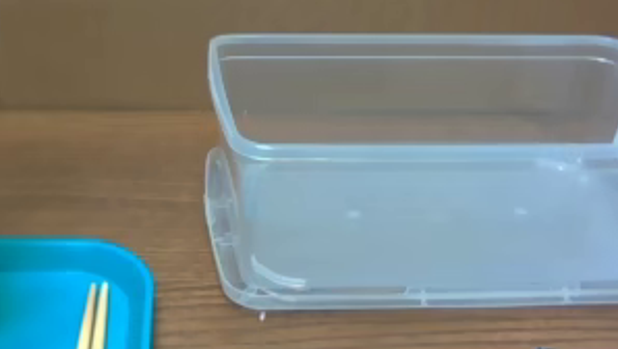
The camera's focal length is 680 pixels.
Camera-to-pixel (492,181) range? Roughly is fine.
0.38 meters

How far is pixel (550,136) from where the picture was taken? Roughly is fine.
0.58 meters

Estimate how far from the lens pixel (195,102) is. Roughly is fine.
0.63 meters

